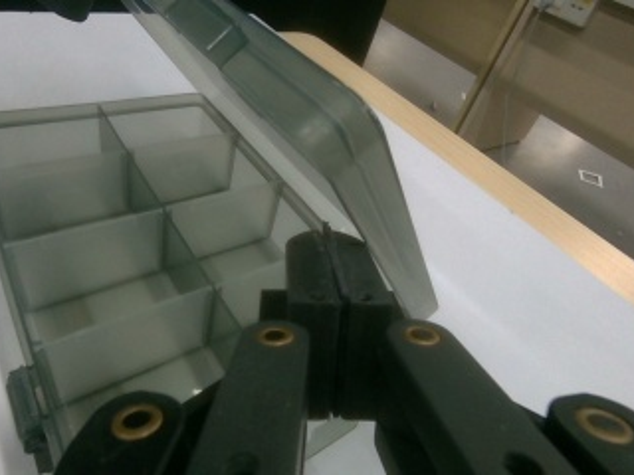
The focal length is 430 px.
What's the straight distance from point column 428, row 62 over to point column 488, row 117 (centimeters)? Round it. Spell it out.

ninety-eight centimetres

Estimate depth: point column 488, row 264. Give it in centimeters. Round it. Spell it out.

twenty-nine centimetres

Depth estimate for point column 488, row 117, please. Give it in centimeters. Round it. Spell it out.

one hundred sixty-eight centimetres

How far does the camera sit from point column 428, row 62 (centimeters)? Round it. Spell it out.

two hundred forty-nine centimetres

How far is point column 163, row 123 from where the picture was taken (centimeters)? Round it. Spell it out.

twenty-six centimetres

